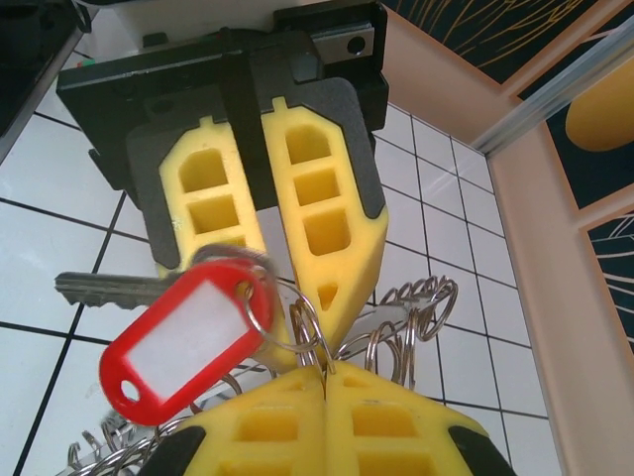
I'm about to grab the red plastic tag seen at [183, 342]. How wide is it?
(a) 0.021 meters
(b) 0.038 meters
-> (a)
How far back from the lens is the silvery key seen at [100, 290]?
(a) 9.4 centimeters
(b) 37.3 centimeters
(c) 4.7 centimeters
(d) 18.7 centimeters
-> (a)
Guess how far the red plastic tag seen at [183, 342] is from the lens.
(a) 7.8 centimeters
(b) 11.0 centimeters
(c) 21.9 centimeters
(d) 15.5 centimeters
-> (a)
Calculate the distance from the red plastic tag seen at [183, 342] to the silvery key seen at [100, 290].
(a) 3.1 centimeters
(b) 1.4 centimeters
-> (a)
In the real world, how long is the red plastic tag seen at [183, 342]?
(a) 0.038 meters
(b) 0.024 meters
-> (a)
